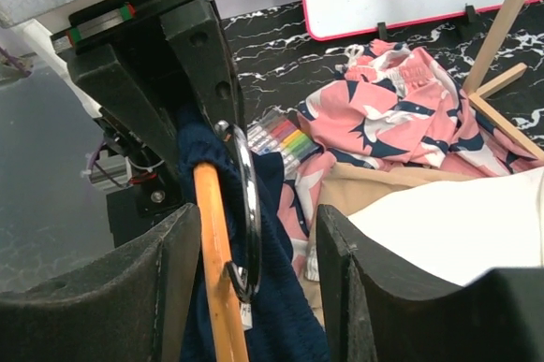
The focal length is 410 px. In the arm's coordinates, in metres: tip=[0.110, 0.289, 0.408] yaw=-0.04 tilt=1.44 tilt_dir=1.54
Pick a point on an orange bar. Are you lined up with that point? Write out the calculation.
Orange bar: at (223, 300)
Going straight down, the gripper lands at: (277, 286)
Offset right in the picture ≈ -0.015 m
Offset up in the picture ≈ -0.026 m
Picture right, in the arm's axes = (cos(yaw), sin(yaw)) = (cos(-0.04), sin(-0.04)) = (0.999, -0.040)
Picture up, in the arm's axes = (-sin(yaw), cos(yaw)) = (0.040, 0.999)
Move = offset right × picture right + offset up × picture up = -0.015 × (0.999, -0.040) + (-0.026) × (0.040, 0.999) = (-0.016, -0.025) m
Goal = tip + move = (0.110, 0.289) + (-0.016, -0.025) = (0.094, 0.264) m
Distance to move = √((-0.016)² + (-0.025)²) = 0.030 m
Lined up (within 0.02 m)? 0.030 ≥ 0.02, so no
